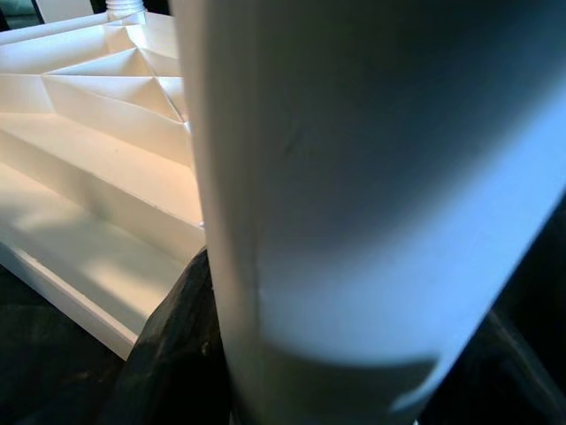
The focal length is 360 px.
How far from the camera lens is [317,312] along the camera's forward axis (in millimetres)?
53

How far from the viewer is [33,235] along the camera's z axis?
190 millimetres

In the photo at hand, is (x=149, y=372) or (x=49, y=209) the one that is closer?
(x=149, y=372)

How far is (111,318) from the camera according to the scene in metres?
0.154

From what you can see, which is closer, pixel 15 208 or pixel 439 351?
pixel 439 351

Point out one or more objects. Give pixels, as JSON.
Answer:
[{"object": "leg", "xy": [371, 177]}]

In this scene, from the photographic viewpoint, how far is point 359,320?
0.053 metres

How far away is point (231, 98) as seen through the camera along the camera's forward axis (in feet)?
0.161

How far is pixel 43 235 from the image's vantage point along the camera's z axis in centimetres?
19.0

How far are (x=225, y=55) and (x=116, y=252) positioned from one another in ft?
0.526

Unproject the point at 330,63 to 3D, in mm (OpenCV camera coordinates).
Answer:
(6, -17, 42)

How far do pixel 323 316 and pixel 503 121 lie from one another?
36 mm

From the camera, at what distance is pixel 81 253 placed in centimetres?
18.1

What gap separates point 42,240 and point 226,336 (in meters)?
0.171

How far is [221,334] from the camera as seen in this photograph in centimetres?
6.2

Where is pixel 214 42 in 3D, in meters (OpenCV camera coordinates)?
(-0.009, -0.022, 0.047)

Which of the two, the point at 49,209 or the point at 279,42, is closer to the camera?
the point at 279,42

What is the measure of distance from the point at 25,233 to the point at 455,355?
21.2 cm
